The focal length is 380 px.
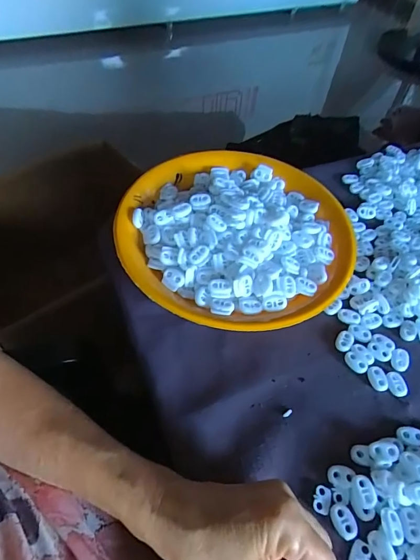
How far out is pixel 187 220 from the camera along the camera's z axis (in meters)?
0.395

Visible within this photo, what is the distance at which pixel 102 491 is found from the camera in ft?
0.777

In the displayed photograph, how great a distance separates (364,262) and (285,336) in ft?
0.452

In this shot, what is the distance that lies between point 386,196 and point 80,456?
0.459 metres

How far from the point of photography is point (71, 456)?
0.246 meters

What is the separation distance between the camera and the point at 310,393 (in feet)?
1.111

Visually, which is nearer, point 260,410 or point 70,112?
point 260,410

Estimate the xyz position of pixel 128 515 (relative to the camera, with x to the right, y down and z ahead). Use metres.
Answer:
(-0.049, 0.141, 0.229)

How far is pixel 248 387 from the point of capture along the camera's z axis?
1.094ft

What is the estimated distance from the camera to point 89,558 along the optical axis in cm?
22.4

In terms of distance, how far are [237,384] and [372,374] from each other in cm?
12.4

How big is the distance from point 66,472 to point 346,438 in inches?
8.54

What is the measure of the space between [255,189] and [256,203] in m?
0.049

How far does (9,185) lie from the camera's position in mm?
895

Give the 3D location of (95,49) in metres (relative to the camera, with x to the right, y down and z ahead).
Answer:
(-0.573, -1.154, 1.925)

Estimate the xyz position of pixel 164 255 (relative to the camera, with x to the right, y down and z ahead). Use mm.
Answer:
(-44, -24, 369)

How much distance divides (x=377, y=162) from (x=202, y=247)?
1.045ft

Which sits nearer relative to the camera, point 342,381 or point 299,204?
point 342,381

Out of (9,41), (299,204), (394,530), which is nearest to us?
(394,530)

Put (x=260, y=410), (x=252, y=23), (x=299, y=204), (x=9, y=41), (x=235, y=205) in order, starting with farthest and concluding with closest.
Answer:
(x=252, y=23)
(x=9, y=41)
(x=299, y=204)
(x=235, y=205)
(x=260, y=410)

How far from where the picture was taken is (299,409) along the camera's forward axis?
1.077 ft

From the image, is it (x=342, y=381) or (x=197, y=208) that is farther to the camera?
(x=197, y=208)

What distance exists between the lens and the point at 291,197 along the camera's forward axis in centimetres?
45.5
